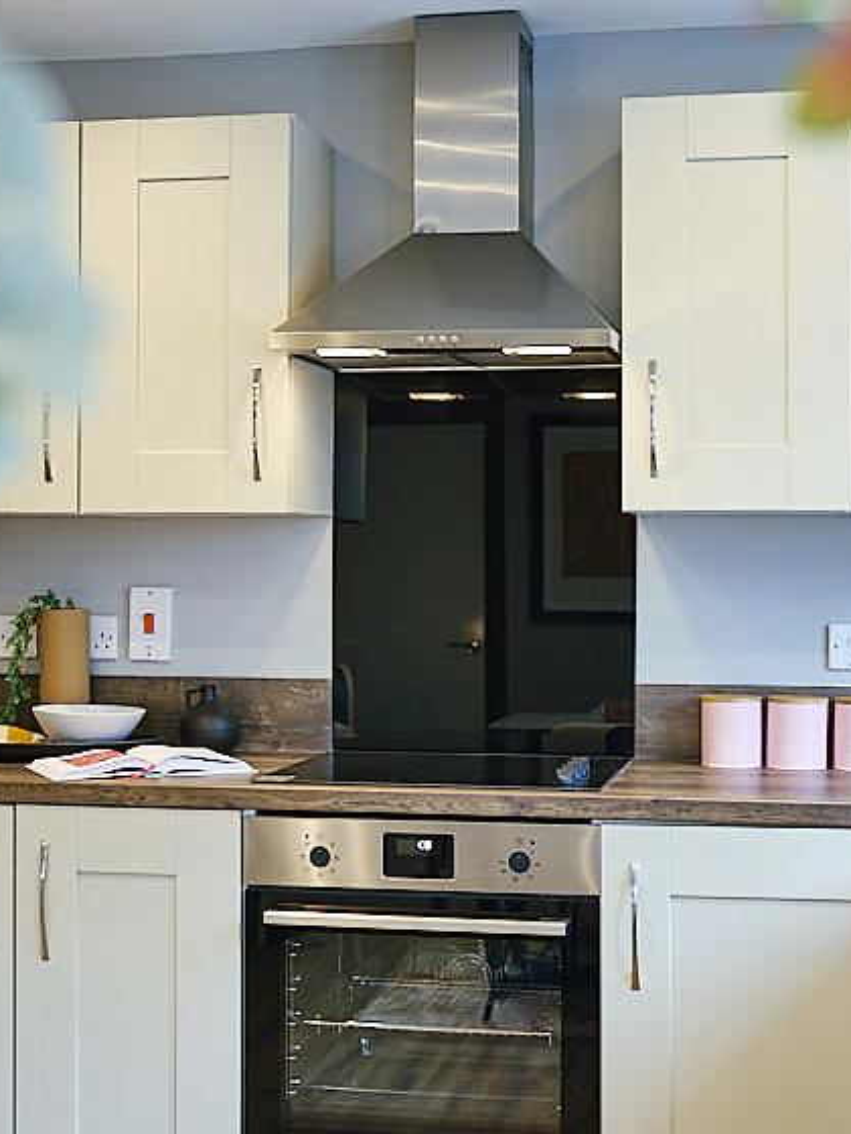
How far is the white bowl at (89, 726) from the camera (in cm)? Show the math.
Edges: (31, 712), (146, 712)
Actual size: about 24.1 cm
Apparent size = 146 - 31 = 115 px
Focal length: about 1770 px
Depth = focal length * actual size / apparent size = 1770 * 24.1 / 115 = 370.9 cm
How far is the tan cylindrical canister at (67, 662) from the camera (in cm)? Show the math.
Edges: (62, 609), (64, 704)
Actual size: about 20.8 cm
Apparent size = sqrt((64 - 62)^2 + (704 - 609)^2) = 95 px
Depth = focal length * actual size / apparent size = 1770 * 20.8 / 95 = 387.5 cm
